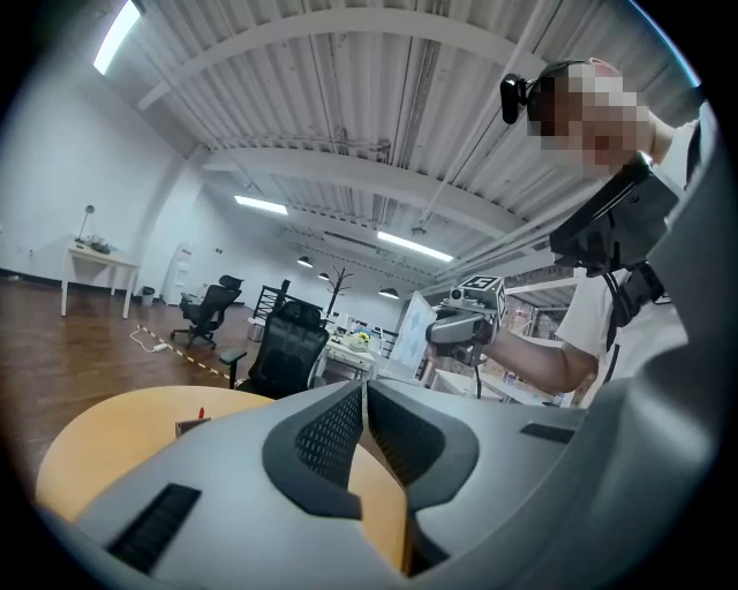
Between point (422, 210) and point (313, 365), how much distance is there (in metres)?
2.699

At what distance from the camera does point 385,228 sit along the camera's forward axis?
3674mm

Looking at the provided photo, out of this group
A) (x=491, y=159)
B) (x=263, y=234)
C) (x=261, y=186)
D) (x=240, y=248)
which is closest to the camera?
(x=491, y=159)

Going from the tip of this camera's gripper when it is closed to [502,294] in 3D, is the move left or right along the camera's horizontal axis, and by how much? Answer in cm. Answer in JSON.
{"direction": "right", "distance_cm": 23.2}

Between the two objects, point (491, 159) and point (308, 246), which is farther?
point (308, 246)

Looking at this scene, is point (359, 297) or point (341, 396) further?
point (359, 297)

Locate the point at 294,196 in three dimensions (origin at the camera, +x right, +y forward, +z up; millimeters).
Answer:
(-1525, 3396, 2047)

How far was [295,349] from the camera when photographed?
1253 mm

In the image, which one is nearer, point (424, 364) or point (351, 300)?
point (424, 364)

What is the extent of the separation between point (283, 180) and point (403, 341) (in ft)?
12.430

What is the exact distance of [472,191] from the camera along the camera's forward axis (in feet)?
5.961

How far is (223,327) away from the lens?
9.264 feet

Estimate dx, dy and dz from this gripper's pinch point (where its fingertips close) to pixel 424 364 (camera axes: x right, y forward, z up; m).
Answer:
(1.437, 3.720, -1.742)

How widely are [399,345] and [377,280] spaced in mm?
5059

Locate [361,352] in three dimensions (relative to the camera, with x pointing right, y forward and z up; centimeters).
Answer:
(-3.6, 215.2, -80.2)

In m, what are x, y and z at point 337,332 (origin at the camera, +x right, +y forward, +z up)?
(-0.387, 2.427, -0.614)

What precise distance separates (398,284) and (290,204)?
370.6cm

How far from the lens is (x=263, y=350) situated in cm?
117.7

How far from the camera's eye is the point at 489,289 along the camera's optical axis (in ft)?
0.820

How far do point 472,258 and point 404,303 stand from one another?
8.405ft

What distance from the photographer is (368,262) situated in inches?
197.96

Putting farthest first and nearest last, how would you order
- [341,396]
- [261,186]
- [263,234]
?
1. [263,234]
2. [261,186]
3. [341,396]

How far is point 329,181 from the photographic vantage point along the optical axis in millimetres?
2058

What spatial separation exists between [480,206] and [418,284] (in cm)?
348.8

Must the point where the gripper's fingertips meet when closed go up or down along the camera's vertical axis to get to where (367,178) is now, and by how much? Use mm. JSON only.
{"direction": "up", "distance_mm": 1397}

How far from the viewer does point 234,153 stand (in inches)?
79.47

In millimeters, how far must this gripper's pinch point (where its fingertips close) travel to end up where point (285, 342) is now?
1340
